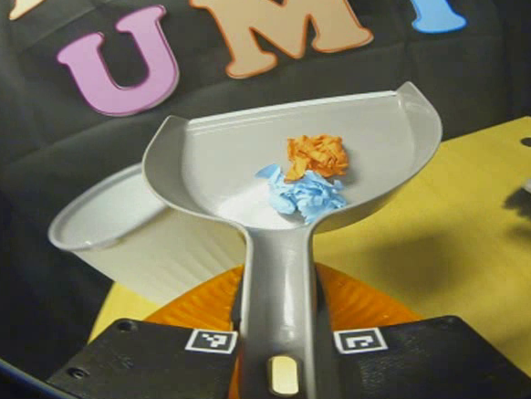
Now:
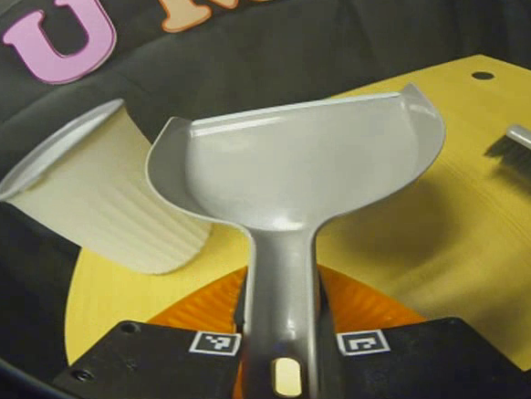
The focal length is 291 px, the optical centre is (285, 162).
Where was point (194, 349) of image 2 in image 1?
on the gripper
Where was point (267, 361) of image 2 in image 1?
on the gripper
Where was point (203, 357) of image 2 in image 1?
on the gripper
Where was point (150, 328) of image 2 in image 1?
on the gripper
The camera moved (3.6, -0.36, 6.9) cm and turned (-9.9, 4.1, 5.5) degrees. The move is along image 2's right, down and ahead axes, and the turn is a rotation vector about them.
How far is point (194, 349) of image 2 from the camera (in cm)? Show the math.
Same point in image 1: it moves with the camera, so can't triangulate
Depth ≈ 6.2 cm
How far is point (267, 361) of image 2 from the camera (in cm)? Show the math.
Same point in image 1: it moves with the camera, so can't triangulate
Depth ≈ 8.0 cm
